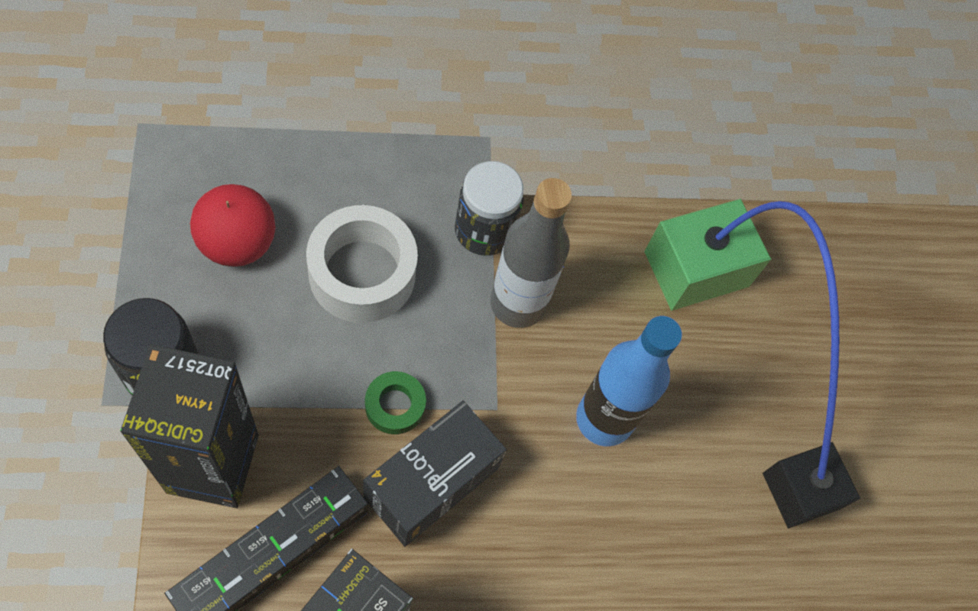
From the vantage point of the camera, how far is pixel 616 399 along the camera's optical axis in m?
0.944

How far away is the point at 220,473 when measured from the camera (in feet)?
2.879

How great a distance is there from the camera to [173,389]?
2.705 ft

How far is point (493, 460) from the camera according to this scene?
0.968 m

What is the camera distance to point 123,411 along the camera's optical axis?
185.5cm

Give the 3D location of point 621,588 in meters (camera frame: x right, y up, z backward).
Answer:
(0.126, -0.269, -1.005)

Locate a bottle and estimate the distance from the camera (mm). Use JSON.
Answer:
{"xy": [532, 258], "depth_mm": 962}

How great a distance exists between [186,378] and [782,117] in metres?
1.727

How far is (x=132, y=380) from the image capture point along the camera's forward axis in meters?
0.961

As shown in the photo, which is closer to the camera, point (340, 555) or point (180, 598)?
point (180, 598)

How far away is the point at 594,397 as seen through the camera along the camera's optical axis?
0.986m

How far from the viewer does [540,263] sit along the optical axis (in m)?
0.965

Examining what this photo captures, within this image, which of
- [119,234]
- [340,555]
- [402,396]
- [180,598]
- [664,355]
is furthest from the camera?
[119,234]

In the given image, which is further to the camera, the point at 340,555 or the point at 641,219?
the point at 641,219

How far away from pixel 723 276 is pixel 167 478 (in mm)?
572

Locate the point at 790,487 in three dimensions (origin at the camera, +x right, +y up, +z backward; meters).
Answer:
(0.288, -0.174, -1.013)

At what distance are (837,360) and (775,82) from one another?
151.4cm

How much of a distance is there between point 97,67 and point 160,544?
4.687ft
